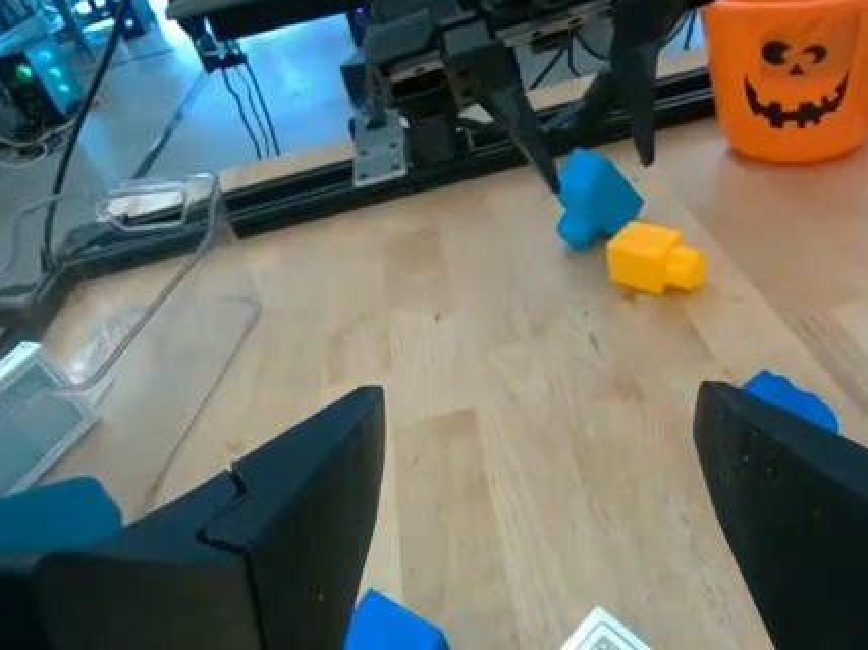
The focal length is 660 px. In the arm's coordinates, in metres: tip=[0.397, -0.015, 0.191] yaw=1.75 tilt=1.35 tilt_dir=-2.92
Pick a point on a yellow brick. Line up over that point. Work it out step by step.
Yellow brick: pixel (655, 257)
Going straight down, the gripper lands: below the image
Offset right in the image ≈ 0.070 m
Offset up in the image ≈ 0.275 m
Image right, in the arm's axes = (cos(yaw), sin(yaw)) = (cos(1.75), sin(1.75)) = (-0.178, 0.984)
Image up, in the arm's axes = (-sin(yaw), cos(yaw)) = (-0.984, -0.178)
Move = offset right * image right + offset up * image up = 0.070 * (-0.178, 0.984) + 0.275 * (-0.984, -0.178) = (-0.283, 0.020) m
Goal = tip + move = (0.397, -0.015) + (-0.283, 0.020) = (0.114, 0.005) m
Distance to move = sqrt((-0.283)^2 + 0.020^2) = 0.284 m
Already lined up (within 0.02 m)? 0.284 >= 0.02, so no
